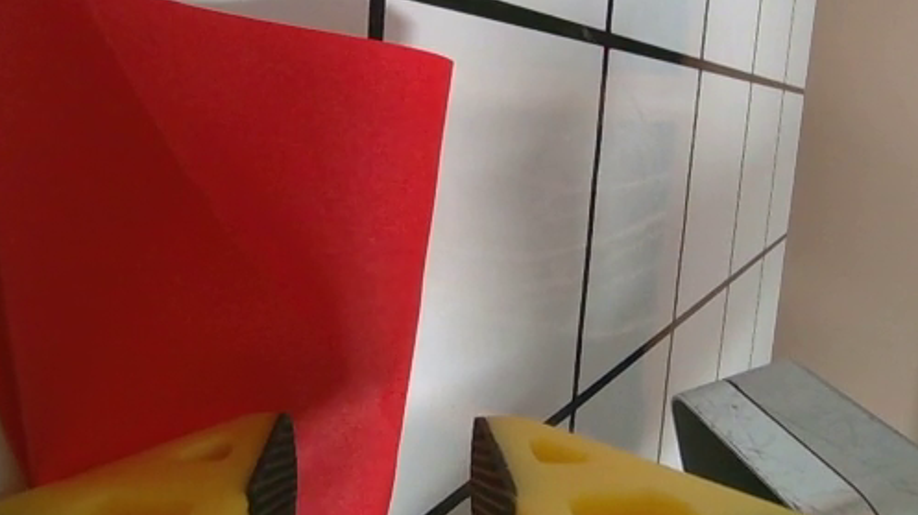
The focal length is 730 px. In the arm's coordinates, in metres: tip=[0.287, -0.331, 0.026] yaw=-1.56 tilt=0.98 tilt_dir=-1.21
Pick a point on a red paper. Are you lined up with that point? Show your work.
Red paper: pixel (172, 196)
Where the gripper would land if it went straight down: (315, 422)
Offset right in the picture: about -0.022 m
Offset up in the picture: about 0.034 m
Picture right, in the arm's axes = (cos(yaw), sin(yaw)) = (cos(-1.56), sin(-1.56)) = (0.011, -1.000)
Picture up, in the arm's axes = (-sin(yaw), cos(yaw)) = (1.000, 0.011)
Move = offset right * picture right + offset up * picture up = -0.022 * (0.011, -1.000) + 0.034 * (1.000, 0.011) = (0.034, 0.022) m
New position = tip + move = (0.287, -0.331) + (0.034, 0.022) = (0.321, -0.309) m
Distance to move = sqrt(0.034^2 + 0.022^2) = 0.040 m
Lined up (within 0.02 m)? 0.040 >= 0.02, so no
